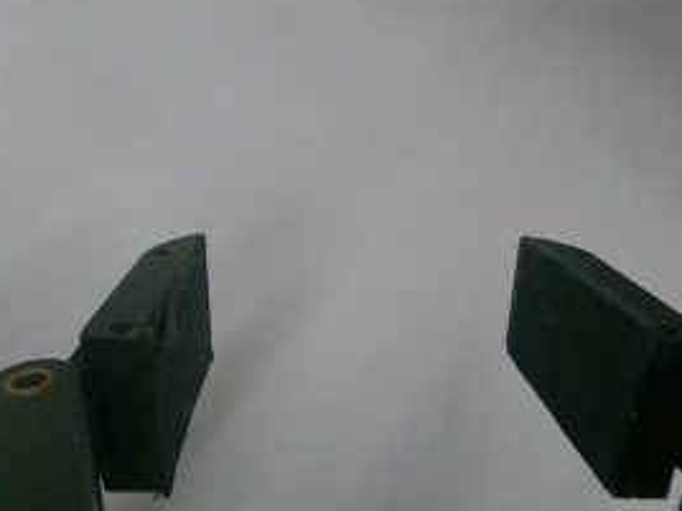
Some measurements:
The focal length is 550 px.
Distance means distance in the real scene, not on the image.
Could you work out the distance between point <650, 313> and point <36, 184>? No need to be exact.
Roughly 6 inches in a straight line.
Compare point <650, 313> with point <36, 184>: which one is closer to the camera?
Closer: point <650, 313>
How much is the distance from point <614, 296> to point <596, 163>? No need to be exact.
It comes to 6 inches.
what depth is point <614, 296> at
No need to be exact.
Depth: 3 inches.
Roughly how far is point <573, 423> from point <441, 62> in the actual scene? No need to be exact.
I get 6 inches.
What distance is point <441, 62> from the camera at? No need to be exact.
Roughly 8 inches from the viewpoint.
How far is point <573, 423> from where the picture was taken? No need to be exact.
About 3 inches from the camera.
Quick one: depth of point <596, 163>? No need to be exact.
9 inches or so.
